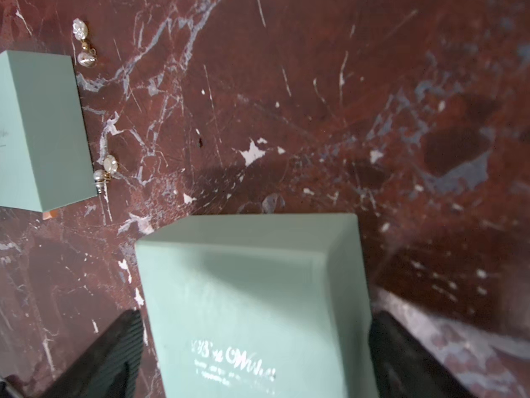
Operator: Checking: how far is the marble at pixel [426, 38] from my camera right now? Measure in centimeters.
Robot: 8.8 centimeters
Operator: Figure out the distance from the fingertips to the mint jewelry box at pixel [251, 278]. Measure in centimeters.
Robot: 1.6 centimeters
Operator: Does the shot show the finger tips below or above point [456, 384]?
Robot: above
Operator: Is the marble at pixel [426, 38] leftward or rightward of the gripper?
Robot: right
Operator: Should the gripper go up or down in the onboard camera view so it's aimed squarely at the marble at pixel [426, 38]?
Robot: up
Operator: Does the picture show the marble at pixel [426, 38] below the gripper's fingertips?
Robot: no
